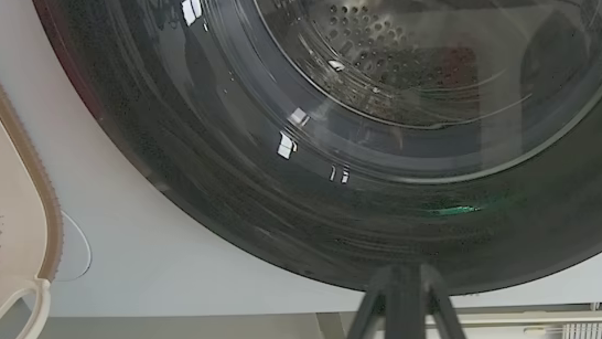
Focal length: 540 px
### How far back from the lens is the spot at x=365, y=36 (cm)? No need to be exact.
Approx. 40 centimeters

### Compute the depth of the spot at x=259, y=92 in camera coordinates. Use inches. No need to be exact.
Approx. 17 inches

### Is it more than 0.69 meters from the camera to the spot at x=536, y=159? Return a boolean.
False

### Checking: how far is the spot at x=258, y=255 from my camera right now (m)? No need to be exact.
Approx. 0.45 meters

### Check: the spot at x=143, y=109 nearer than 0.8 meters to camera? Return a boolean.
True

